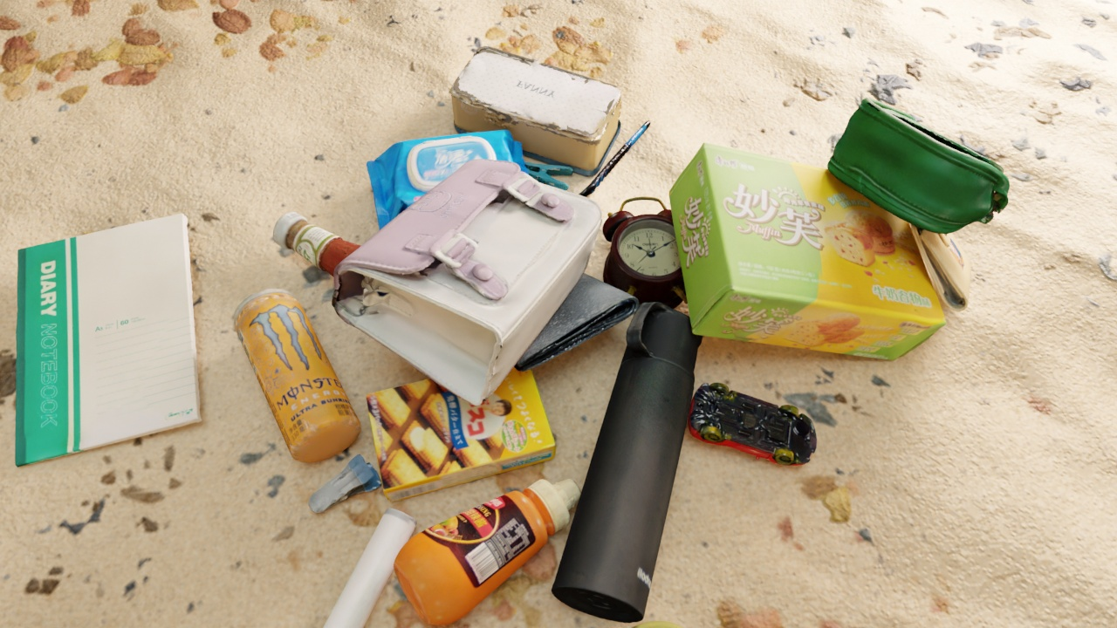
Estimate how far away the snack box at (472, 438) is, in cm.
65.4
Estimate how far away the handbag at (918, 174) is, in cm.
68.7
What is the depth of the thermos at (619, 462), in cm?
61.8
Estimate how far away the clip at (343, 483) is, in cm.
63.2
